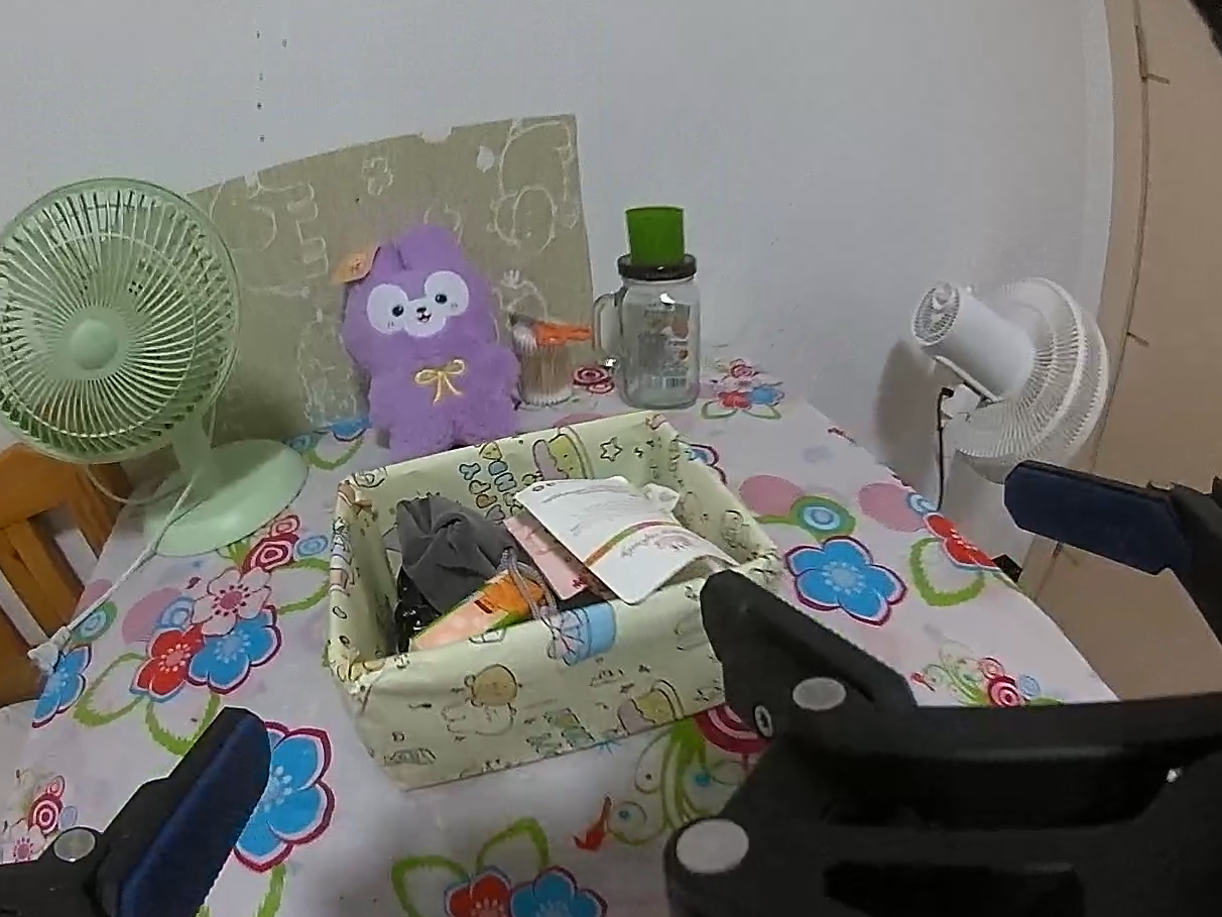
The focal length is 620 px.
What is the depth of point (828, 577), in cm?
37.0
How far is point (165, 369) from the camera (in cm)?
37.0
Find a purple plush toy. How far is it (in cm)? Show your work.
Location: (431, 357)
Opposite edges: (354, 363), (498, 318)
Size in the image = sqrt((498 - 354)**2 + (363 - 318)**2) = 151 px
True size ~ 13.7 cm
Depth = focal length * true size / size in the image = 620 * 13.7 / 151 = 56.3 cm
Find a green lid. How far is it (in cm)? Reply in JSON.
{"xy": [656, 235], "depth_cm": 48.5}
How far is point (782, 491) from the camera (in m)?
0.450
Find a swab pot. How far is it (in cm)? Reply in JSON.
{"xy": [546, 357], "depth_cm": 57.9}
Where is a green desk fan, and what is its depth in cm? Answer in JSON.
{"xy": [103, 327], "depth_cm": 32.5}
